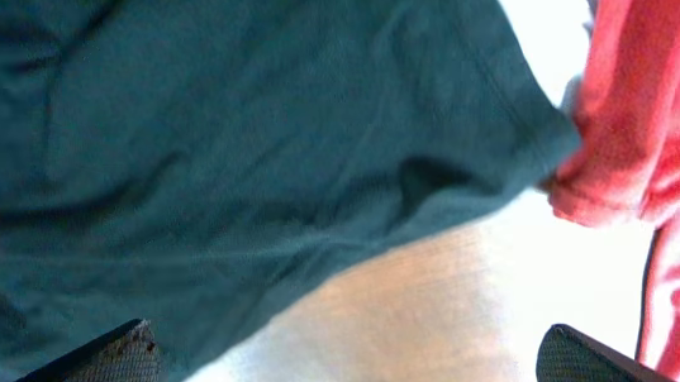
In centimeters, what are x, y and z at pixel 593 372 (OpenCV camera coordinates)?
(4.7, 3.4, 7.4)

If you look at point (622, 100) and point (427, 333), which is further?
point (427, 333)

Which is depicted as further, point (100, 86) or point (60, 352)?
point (60, 352)

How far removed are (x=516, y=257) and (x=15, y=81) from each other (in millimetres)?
334

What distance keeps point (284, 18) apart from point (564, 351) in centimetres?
19.7

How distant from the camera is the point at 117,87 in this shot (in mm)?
242

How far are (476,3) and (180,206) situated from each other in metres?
0.22

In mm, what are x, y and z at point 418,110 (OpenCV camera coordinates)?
(45, -46, 233)

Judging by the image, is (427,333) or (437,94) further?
(427,333)

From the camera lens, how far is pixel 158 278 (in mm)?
305

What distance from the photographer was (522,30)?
208mm

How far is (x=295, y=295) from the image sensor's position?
30.4 cm

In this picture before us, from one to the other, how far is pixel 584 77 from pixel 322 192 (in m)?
0.16

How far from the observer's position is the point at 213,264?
0.29 m

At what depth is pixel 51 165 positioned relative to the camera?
27.0cm

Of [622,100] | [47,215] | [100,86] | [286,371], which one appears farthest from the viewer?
[286,371]

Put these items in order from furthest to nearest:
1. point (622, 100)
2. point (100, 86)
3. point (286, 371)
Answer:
point (286, 371)
point (100, 86)
point (622, 100)

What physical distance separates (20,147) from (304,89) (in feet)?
0.63

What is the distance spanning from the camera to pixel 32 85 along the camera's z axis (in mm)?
247

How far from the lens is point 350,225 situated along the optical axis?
0.27 m

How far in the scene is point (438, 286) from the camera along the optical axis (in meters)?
0.29

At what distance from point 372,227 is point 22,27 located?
0.765 ft

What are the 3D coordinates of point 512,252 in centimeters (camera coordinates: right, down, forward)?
(11.6, 4.1, 27.4)
